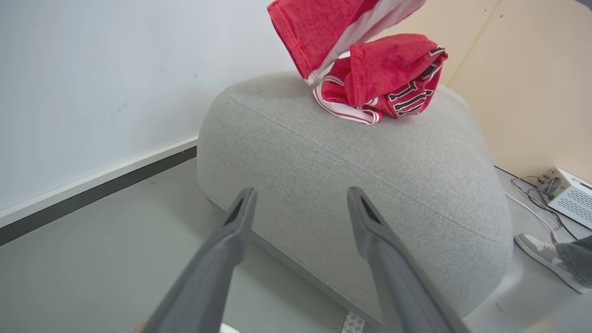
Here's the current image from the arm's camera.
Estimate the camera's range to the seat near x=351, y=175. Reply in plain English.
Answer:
By my estimate, the seat near x=351, y=175 is 12.5 inches from the camera.
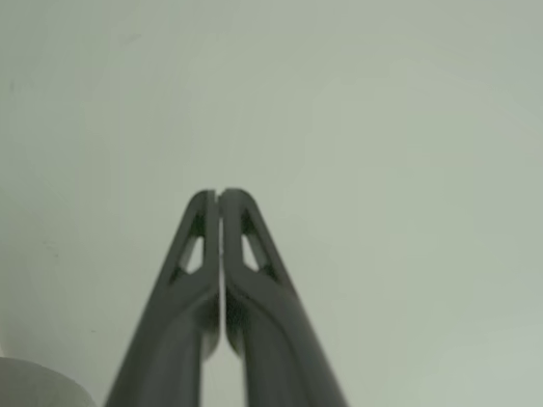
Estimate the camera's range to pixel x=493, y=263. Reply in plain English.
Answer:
By my estimate, pixel x=493, y=263 is 35.0 inches from the camera.
